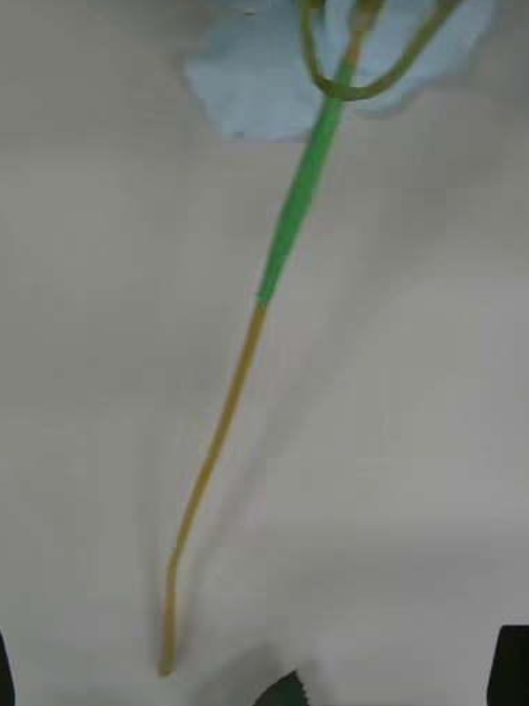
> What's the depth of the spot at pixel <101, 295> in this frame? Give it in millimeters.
It's 154 mm away.
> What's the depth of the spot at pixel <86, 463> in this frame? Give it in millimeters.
It's 172 mm away.
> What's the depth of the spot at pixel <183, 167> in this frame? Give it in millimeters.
It's 143 mm away.
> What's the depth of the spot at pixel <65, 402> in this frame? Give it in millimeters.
It's 165 mm away.
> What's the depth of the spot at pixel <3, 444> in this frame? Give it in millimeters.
It's 171 mm away.
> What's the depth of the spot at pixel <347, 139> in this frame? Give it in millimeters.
It's 140 mm away.
